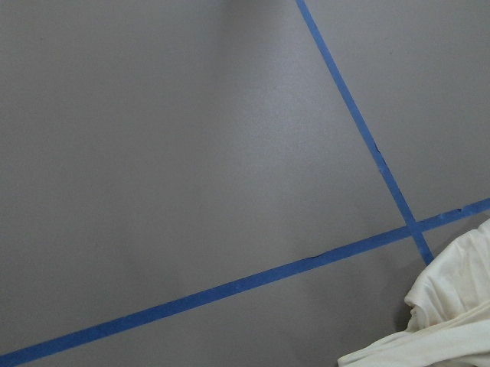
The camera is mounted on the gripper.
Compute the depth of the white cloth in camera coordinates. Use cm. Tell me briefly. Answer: The depth is 27.5 centimetres.
